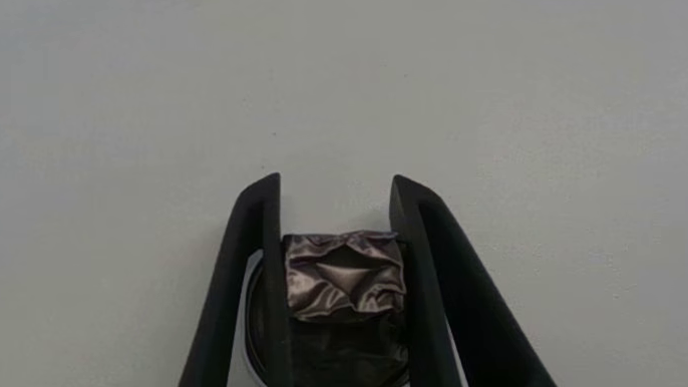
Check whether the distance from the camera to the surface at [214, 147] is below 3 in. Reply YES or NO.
NO.
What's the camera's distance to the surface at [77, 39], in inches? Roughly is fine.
5 in.
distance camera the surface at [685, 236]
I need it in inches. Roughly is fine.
5 in.
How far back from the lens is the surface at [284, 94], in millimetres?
136 mm.
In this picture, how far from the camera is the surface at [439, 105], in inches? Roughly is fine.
6 in.
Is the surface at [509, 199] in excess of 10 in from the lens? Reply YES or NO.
NO.
